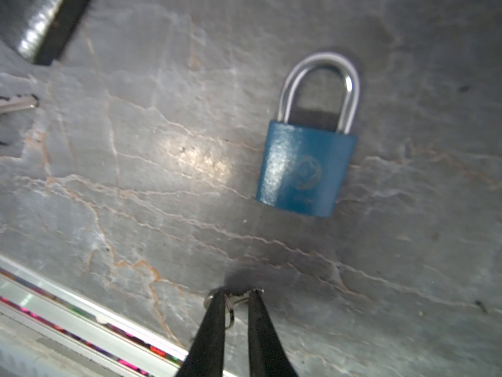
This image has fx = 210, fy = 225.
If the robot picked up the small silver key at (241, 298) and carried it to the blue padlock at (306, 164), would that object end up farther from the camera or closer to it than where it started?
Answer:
closer
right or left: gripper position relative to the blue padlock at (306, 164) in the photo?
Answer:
left
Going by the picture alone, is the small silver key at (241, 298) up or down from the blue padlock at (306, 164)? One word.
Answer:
down
